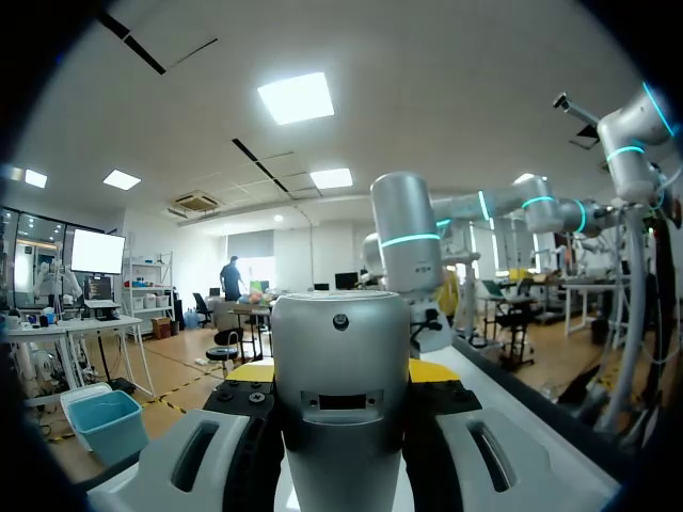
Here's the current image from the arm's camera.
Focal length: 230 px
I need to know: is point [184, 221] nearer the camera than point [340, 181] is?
no

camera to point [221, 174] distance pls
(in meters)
approx. 2.76 m

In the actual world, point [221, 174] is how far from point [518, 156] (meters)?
approx. 4.39 m

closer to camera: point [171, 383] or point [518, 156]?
point [171, 383]

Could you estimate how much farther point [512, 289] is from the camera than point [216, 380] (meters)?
approx. 1.62 m

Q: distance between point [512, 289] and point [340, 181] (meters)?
approx. 3.79 m

